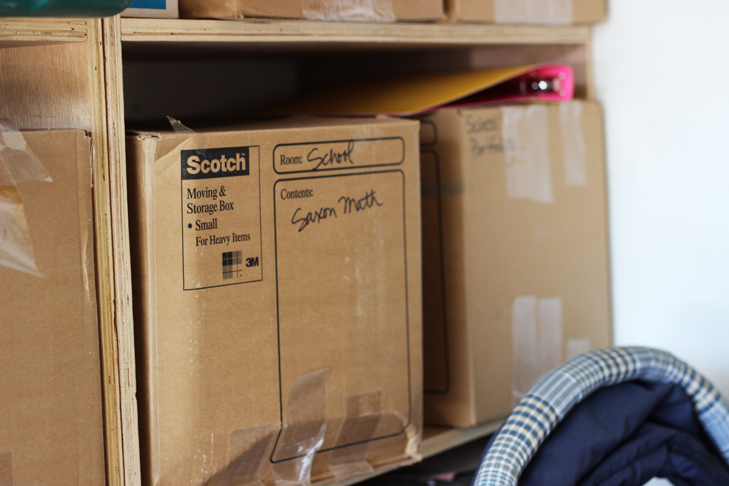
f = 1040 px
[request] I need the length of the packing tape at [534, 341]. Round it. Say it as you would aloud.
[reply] Eleven centimetres.
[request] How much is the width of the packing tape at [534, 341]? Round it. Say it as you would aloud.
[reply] Five centimetres.
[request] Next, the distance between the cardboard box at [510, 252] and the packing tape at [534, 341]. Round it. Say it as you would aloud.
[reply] Ten centimetres.
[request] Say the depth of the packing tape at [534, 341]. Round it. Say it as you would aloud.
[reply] One hundred three centimetres.
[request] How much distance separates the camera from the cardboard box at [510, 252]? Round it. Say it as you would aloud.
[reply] One hundred centimetres.
